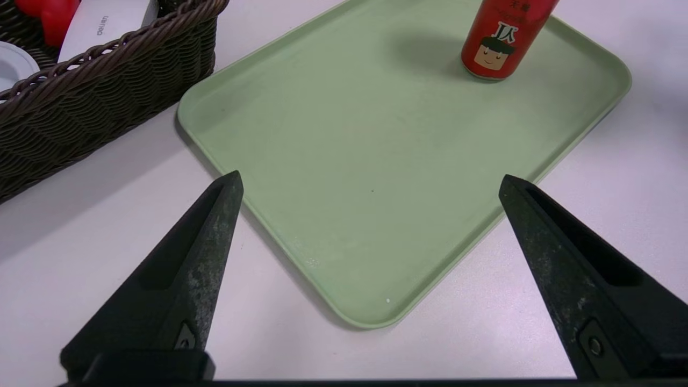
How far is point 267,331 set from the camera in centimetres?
24.5

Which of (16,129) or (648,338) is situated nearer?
(648,338)

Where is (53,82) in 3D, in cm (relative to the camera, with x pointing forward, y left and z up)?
(20.8, 17.6, 6.9)

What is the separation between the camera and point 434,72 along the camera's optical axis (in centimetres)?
34.9

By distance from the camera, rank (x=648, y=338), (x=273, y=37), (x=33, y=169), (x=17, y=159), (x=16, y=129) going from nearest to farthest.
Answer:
(x=648, y=338) → (x=16, y=129) → (x=17, y=159) → (x=33, y=169) → (x=273, y=37)

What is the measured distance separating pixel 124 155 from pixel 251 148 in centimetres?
11.1

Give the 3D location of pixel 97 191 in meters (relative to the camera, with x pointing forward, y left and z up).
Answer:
(0.286, 0.205, 0.004)

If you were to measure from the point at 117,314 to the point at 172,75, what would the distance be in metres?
0.271

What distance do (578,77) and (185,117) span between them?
15.34 inches

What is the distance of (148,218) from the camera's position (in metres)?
0.278

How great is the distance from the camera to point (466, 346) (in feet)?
0.804

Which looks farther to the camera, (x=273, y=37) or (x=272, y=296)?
(x=273, y=37)

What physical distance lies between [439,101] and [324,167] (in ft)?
0.432

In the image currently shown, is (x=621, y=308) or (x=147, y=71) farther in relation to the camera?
(x=147, y=71)

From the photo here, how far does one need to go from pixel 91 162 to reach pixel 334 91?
0.739 feet

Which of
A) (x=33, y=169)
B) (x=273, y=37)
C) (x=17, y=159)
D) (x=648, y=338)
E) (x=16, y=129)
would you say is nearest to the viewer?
(x=648, y=338)

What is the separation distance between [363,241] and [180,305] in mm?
206

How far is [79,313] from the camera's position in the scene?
0.807 ft

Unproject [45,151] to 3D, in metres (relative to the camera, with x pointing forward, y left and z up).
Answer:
(0.261, 0.227, 0.034)

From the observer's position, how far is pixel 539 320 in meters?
0.254

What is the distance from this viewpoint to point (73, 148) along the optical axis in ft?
0.910

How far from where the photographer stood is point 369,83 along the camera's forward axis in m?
0.340

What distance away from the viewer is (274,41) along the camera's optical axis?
34.7cm
